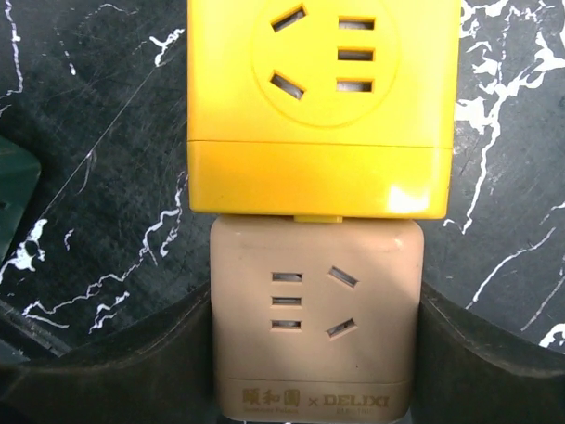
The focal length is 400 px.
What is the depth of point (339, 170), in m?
0.090
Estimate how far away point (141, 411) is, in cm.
7.0
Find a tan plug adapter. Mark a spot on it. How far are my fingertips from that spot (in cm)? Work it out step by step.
Where the fingertips would meet: at (315, 278), depth ≈ 14.9 cm
Tan plug adapter: at (315, 283), depth ≈ 10.0 cm
Ahead = object depth - fingertip depth = 10.0 - 14.9 = -4.9 cm
Right of the fingertips ≈ 0.1 cm
Down from the fingertips ≈ -0.5 cm
Distance = √(ahead² + right² + down²) = √((-4.9)² + 0.1² + (-0.5)²) = 4.9 cm
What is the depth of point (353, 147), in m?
0.089
